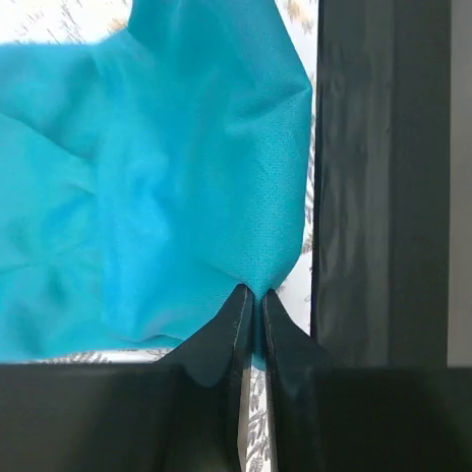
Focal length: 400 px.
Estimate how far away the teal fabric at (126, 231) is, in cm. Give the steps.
Actual span ≈ 22.1 cm
Endpoints: (126, 30), (126, 348)
Span in pixels = 348 - 30 = 318 px
Depth = focal length × actual span / span in pixels = 400 × 22.1 / 318 = 27.8 cm
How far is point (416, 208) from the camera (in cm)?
34.3
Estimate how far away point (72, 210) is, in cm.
27.6
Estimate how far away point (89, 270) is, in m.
0.276
